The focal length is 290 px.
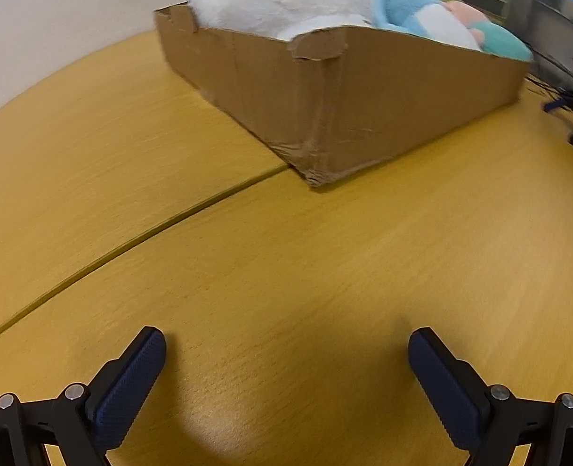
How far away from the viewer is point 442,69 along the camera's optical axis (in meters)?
0.134

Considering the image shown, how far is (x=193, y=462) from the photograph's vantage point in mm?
73

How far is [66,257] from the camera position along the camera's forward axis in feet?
0.410

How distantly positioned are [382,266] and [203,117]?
0.172m

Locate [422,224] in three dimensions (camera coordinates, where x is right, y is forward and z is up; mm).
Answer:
(71, 139, 5)

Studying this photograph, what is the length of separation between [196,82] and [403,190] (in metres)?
0.196

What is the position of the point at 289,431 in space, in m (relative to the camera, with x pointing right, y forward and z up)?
(0.001, 0.082, -0.068)

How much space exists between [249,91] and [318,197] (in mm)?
74

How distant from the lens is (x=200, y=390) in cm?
9.0

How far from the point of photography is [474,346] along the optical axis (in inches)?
3.85

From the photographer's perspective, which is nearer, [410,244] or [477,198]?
[410,244]

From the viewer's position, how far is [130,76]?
0.302 metres

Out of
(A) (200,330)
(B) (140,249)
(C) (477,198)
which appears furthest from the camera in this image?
(C) (477,198)

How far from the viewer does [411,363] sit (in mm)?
93

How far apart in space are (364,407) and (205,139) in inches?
7.08

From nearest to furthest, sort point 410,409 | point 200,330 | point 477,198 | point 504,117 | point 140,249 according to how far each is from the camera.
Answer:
point 410,409 < point 200,330 < point 140,249 < point 477,198 < point 504,117

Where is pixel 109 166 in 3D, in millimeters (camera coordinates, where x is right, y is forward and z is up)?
(-124, 172, 48)

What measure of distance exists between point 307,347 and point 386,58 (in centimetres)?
12.7

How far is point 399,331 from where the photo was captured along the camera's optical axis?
0.105 m

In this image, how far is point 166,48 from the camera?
0.248m

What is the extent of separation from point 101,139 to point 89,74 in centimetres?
31.3

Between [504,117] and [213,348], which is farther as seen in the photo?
[504,117]

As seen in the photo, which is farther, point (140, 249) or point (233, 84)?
point (233, 84)
